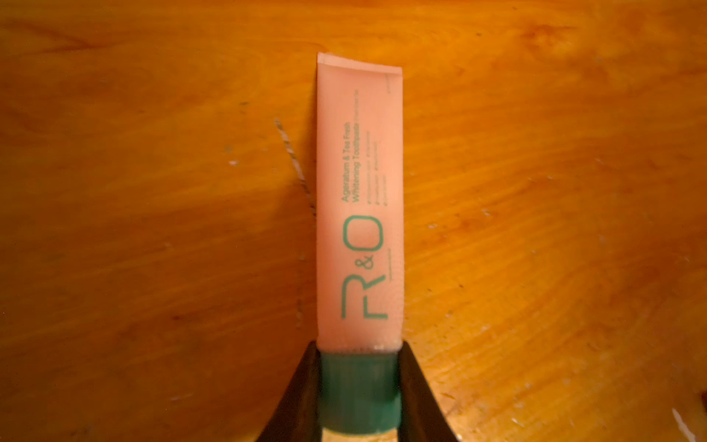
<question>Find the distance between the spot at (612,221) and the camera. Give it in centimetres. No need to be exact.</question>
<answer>That's 17 centimetres.</answer>
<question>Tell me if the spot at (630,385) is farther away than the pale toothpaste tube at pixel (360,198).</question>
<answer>Yep</answer>
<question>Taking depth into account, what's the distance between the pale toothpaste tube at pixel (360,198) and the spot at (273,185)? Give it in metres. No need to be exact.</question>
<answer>Roughly 0.05 metres.</answer>
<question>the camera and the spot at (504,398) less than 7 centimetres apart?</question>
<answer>Nope</answer>
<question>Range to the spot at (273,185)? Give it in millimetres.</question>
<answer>Approximately 120 millimetres.</answer>
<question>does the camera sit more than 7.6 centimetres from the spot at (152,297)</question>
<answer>Yep</answer>
